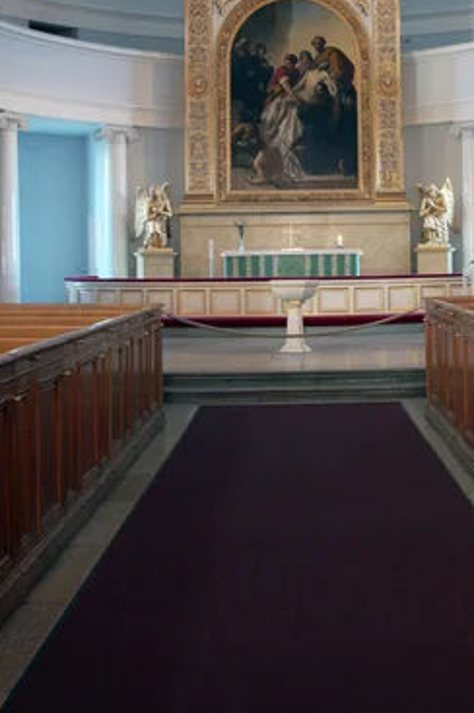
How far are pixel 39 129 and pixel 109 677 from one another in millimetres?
16173

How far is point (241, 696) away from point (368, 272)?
13.5 m

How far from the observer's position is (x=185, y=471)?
5262mm

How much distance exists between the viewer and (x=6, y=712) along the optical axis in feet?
8.50

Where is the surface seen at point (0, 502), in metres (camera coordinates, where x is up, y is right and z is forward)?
(-0.52, -0.85, 3.35)

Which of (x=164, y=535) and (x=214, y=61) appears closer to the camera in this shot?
(x=164, y=535)

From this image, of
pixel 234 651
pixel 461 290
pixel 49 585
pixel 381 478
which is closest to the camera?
pixel 234 651

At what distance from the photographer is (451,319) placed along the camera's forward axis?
6.04 metres

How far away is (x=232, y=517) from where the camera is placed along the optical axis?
14.0 ft

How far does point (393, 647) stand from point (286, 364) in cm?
547

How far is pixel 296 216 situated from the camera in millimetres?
15816

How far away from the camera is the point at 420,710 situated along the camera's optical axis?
8.13ft

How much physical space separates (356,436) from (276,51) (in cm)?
1167

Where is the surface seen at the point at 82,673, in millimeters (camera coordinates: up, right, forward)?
(-943, -458, 2795)

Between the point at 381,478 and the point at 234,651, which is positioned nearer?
the point at 234,651

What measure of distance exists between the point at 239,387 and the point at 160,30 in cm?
1327

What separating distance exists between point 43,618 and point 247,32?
1444 centimetres

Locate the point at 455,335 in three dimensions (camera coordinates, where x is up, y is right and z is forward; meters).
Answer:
(0.14, 1.48, 5.91)

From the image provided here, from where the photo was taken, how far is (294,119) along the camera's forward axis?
15.7 m

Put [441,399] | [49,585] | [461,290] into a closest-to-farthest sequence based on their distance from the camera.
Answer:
[49,585]
[441,399]
[461,290]

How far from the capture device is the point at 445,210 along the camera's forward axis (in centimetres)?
1559

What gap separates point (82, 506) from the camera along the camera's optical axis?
438 centimetres
